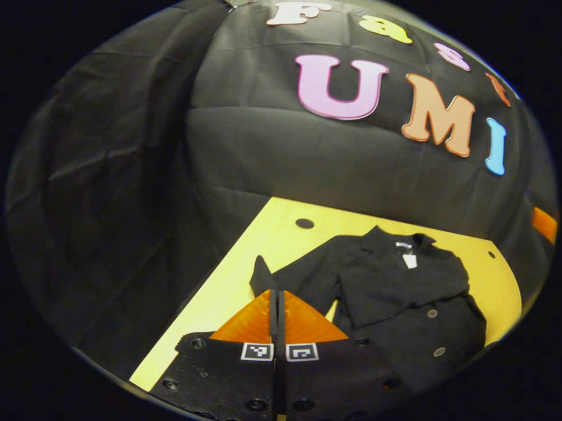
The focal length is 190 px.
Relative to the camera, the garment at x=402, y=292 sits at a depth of 0.252m.
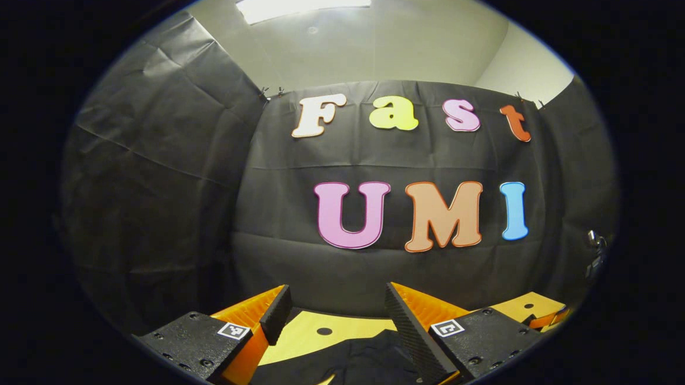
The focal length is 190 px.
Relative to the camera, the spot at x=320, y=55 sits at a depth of 1.657m.
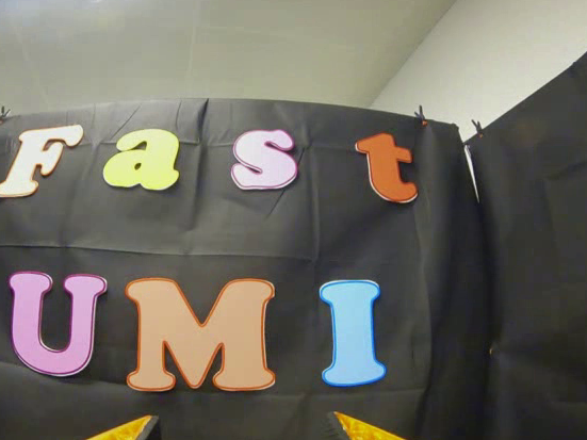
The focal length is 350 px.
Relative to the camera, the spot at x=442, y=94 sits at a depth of 1.600m.
